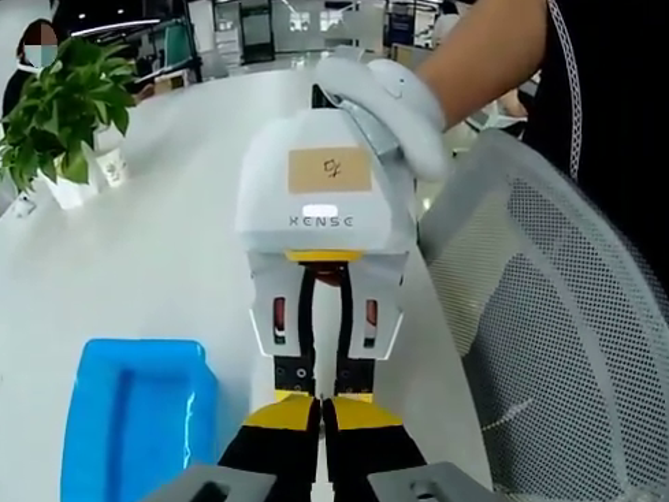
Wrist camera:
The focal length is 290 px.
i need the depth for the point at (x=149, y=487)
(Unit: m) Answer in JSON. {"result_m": 0.132}
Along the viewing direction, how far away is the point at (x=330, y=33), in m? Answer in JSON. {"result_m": 4.386}
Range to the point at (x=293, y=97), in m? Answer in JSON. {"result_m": 0.838}
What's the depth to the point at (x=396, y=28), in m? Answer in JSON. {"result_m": 4.218}
